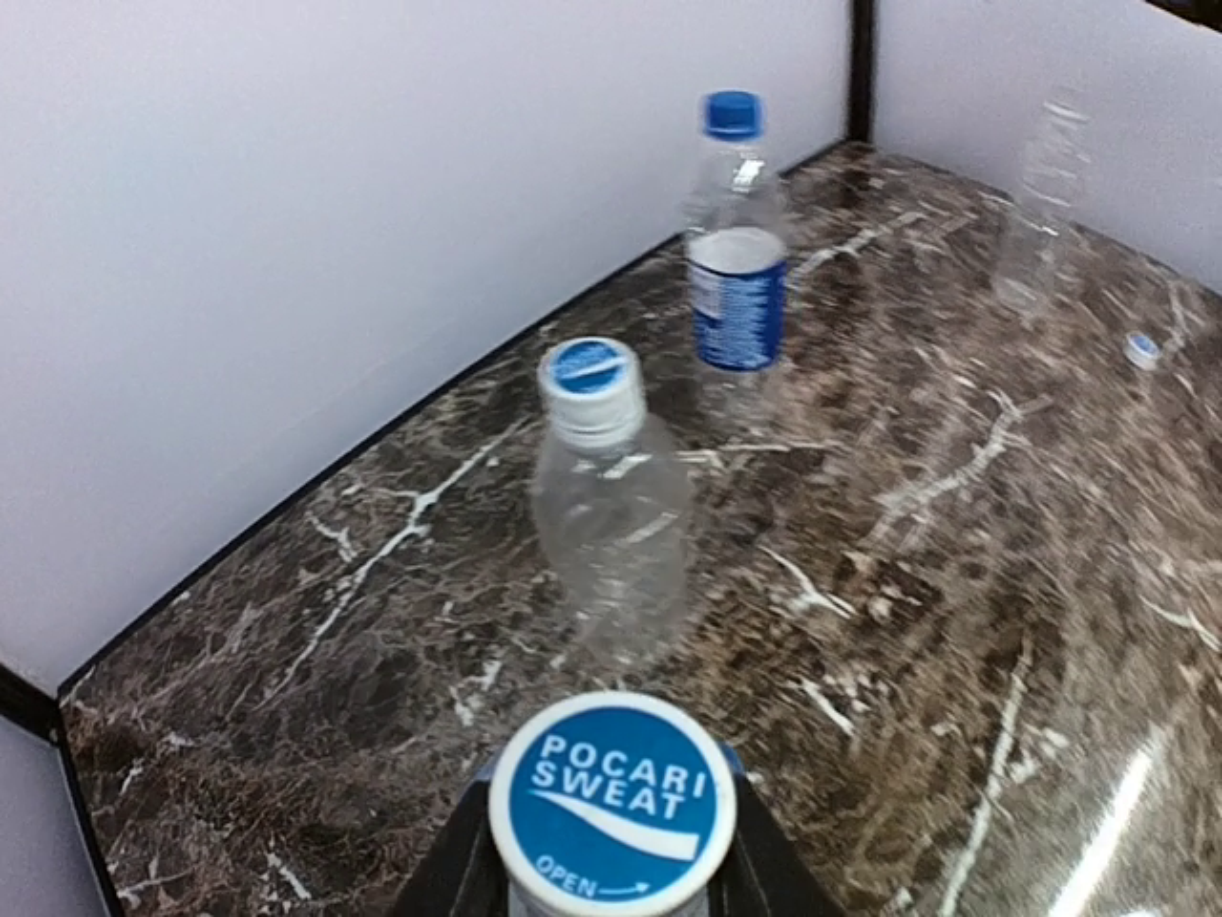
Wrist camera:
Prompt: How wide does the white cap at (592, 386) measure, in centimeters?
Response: Somewhere near 3.2 cm.

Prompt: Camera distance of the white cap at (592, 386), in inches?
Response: Maybe 8.0 in.

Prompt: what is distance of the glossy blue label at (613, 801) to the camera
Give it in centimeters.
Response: Somewhere near 7.1 cm.

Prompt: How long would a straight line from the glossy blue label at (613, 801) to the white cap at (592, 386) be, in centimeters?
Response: Looks like 14.7 cm.

